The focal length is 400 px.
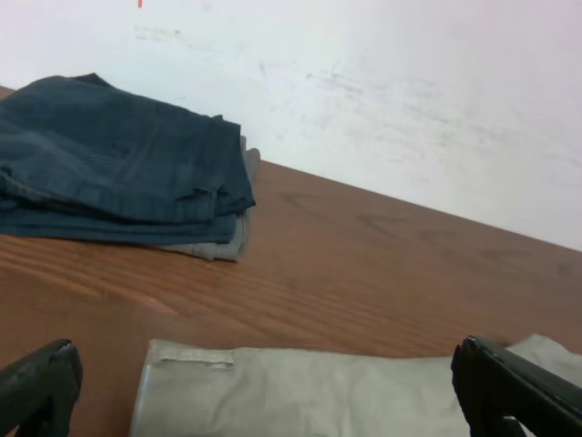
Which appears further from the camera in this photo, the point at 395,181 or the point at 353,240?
the point at 395,181

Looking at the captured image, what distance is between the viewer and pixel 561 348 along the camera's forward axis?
0.439 metres

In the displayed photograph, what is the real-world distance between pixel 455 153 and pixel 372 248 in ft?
0.751

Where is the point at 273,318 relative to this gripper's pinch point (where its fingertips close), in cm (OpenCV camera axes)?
(-0.9, 5.2, 24.4)

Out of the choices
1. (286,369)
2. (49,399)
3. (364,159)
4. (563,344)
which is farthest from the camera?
(364,159)

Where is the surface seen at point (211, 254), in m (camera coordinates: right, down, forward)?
(-0.076, 0.034, 0.370)

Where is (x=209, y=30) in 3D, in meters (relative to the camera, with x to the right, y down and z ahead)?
(-0.108, -0.246, 0.509)

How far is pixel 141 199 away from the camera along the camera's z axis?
34.9 cm

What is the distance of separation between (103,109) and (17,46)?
0.710 feet

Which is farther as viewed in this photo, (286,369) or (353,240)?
(353,240)

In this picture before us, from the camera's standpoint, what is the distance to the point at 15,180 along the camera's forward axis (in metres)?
0.307

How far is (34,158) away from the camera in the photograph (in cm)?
32.9

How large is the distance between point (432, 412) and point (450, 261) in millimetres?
262

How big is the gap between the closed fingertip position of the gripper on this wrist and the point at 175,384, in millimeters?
190

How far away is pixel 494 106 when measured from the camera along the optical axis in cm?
57.2

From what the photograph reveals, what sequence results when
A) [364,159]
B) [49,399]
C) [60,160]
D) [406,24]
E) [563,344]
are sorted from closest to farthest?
[49,399], [60,160], [563,344], [406,24], [364,159]

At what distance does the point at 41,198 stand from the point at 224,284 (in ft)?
0.560

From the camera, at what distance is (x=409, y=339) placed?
37.4 cm

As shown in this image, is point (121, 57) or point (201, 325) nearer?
point (201, 325)

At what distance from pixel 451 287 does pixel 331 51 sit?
33.7cm

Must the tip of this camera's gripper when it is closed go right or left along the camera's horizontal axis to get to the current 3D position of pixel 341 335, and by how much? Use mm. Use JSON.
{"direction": "right", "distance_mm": 50}

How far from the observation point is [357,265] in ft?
1.474

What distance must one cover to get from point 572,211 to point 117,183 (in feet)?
2.271

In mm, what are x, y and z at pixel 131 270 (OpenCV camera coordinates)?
(-138, 45, 333)

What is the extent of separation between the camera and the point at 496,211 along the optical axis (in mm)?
660

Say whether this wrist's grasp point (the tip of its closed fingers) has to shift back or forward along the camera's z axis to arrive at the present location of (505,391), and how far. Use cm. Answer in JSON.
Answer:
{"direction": "back", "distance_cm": 1.8}

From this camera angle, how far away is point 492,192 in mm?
641
